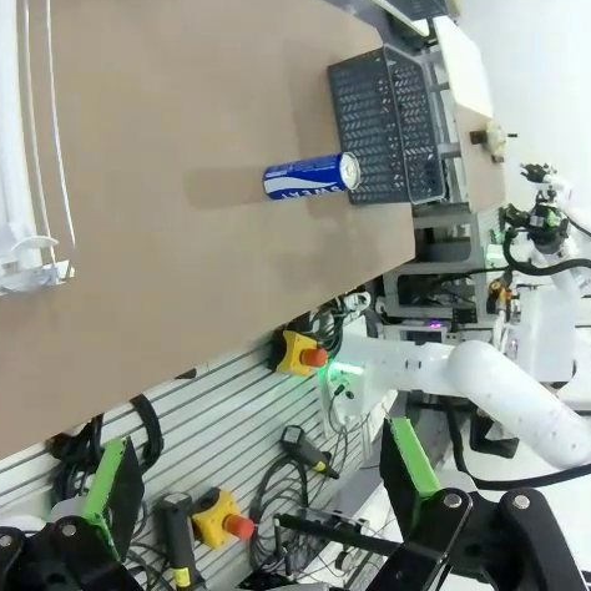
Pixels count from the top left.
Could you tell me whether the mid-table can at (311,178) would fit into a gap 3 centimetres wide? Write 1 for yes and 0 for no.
0

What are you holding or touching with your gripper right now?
Nothing, it looks empty.

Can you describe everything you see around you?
I see a brown tabletop with a blue and white can and a dark perforated basket on it, and some clear and white material at the left edge. Beyond the table are a white robot arm, cables, and yellow boxes with red buttons near a ridged metal surface. My two gripper fingers, with green pads, are at the bottom of the view.

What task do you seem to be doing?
Possibly putting the can in the basket.

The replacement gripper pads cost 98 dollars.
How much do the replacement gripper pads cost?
The replacement gripper pads cost 98 dollars.

